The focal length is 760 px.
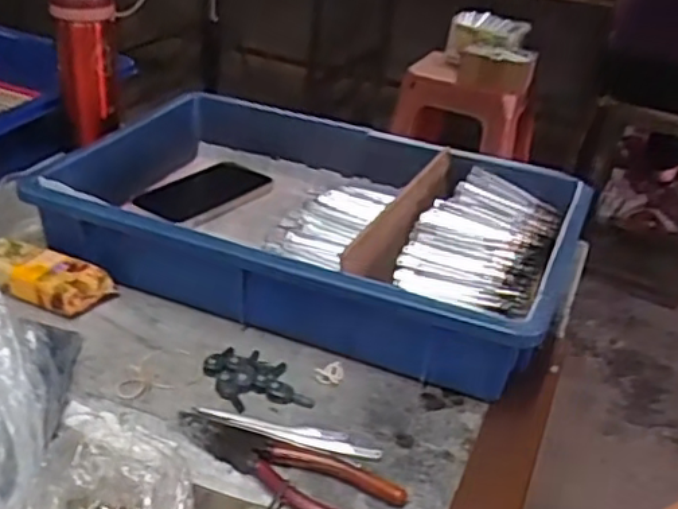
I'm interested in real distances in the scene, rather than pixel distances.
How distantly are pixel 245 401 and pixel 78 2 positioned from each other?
1.361ft

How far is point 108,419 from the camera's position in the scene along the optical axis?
0.489 metres

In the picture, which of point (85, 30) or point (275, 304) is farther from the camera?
point (85, 30)

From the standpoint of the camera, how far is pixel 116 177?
739 millimetres

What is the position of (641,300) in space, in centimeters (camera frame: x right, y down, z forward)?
(67.4, 10.8, 176.3)

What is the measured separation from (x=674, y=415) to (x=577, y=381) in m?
0.177

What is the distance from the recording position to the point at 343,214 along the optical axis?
26.95 inches

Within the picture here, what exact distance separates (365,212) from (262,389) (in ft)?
0.749

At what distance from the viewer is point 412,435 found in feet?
1.667

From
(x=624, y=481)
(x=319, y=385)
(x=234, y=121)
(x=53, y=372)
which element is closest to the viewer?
(x=53, y=372)

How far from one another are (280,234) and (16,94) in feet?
1.510

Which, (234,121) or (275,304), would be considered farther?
(234,121)

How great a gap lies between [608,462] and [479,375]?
927 millimetres

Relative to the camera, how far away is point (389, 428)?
0.511 metres

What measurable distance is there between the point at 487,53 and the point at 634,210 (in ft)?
2.028

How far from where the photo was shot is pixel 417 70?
1.716 metres

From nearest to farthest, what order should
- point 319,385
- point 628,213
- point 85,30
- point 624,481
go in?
1. point 319,385
2. point 85,30
3. point 624,481
4. point 628,213

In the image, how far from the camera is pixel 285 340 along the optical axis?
0.585m

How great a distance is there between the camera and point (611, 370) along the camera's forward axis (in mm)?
1553

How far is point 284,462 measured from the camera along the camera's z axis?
0.469m

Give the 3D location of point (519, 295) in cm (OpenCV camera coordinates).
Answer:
(14.3, 3.4, 61.7)

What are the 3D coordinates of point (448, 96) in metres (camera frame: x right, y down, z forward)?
(0.229, -0.331, 1.676)
